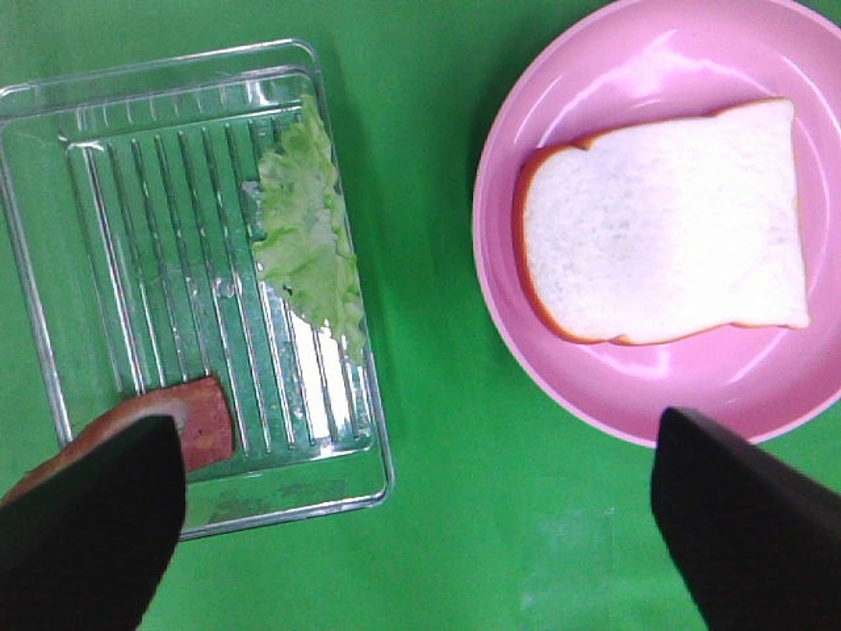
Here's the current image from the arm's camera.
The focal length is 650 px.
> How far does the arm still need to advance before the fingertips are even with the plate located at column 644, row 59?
0.222 metres
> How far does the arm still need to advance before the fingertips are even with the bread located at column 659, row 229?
0.183 metres
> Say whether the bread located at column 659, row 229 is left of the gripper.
no
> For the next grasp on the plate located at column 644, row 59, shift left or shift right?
right
